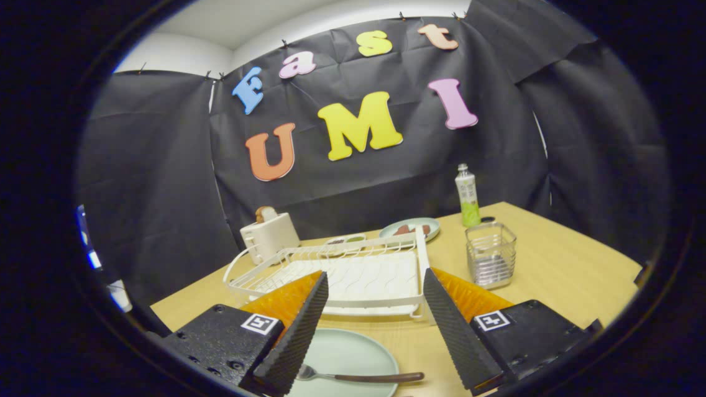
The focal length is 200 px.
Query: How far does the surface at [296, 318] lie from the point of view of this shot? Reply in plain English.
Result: The distance between the lens and the surface at [296, 318] is 85 millimeters.
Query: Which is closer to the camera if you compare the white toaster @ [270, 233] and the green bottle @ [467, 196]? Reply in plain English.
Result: Comparing the white toaster @ [270, 233] and the green bottle @ [467, 196], the smaller distance from the camera belongs to the green bottle.
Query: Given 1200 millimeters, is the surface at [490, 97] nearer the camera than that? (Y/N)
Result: Y
